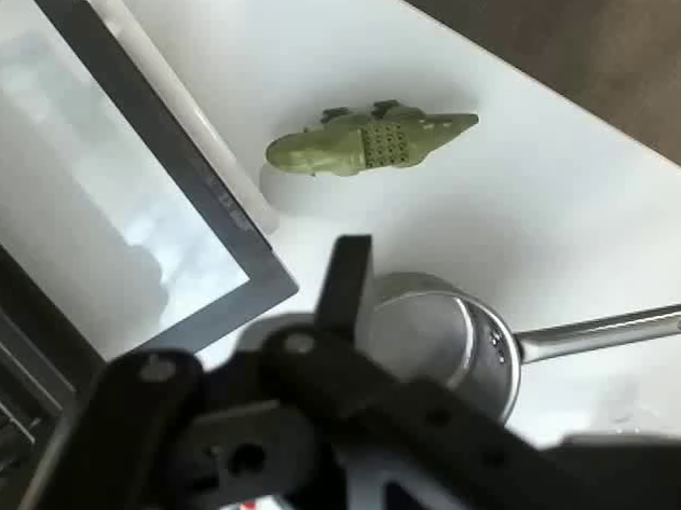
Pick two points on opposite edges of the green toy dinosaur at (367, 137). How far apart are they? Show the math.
Actual size ≈ 16.0 cm
Edges: (266, 152), (476, 122)
Apparent size = √((476 − 266)² + (152 − 122)²) = 212 px
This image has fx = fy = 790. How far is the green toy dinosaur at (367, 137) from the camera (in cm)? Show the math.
Distance = focal length × actual size / apparent size = 790 × 16.0 / 212 = 59.6 cm
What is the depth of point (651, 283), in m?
0.723
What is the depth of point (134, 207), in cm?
53.7
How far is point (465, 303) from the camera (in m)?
0.618
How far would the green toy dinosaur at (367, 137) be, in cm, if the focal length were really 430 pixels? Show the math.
Distance = focal length × actual size / apparent size = 430 × 16.0 / 212 = 32.5 cm
